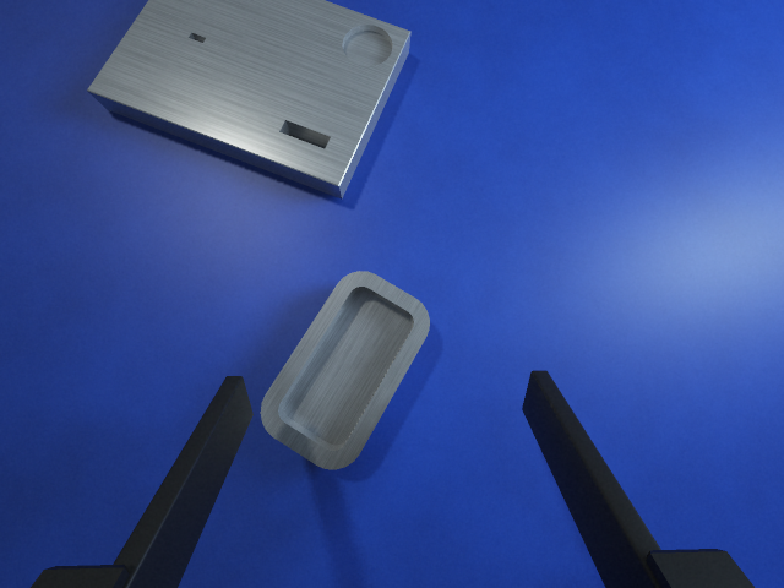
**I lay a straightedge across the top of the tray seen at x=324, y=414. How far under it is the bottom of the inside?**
1 cm.

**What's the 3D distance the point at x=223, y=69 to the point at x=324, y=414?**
20 cm.

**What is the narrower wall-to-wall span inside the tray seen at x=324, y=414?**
4 cm.

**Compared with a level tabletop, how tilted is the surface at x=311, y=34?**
0°.

